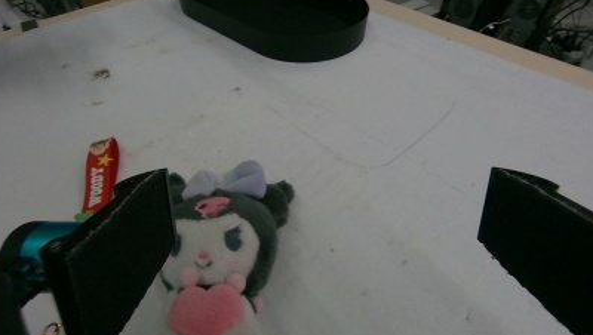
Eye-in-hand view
Input: Find the distance between the plush at (218, 249) and the camera. In mm, please.
Output: 150 millimetres.
Input: Need depth of the surface at (409, 289) from the camera. In mm, please.
Output: 185 millimetres.
Input: Range to the surface at (552, 322) in mm?
Output: 173 millimetres.
Input: Please tell me whether the surface at (580, 276) or the surface at (358, 125) is farther from the camera.
Output: The surface at (358, 125).
Input: Which one's nearer, the surface at (224, 328) or the surface at (12, 48)?
Output: The surface at (224, 328).
Input: is the surface at (267, 313) further away than 300 millimetres from cam
Output: Nope.
